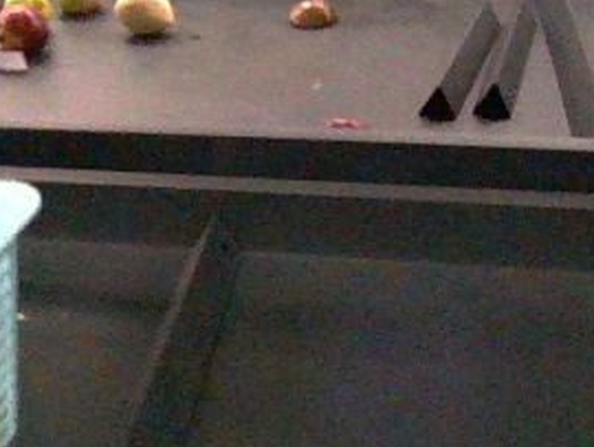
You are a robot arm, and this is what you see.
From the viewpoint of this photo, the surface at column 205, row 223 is 0.857 m away.
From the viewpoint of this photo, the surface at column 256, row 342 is 0.749 m away.
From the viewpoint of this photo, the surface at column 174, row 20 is 1.453 m away.
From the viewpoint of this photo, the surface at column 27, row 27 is 1.298 m away.
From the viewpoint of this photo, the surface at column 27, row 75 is 1.256 m away.
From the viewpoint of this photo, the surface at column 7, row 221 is 0.545 m away.
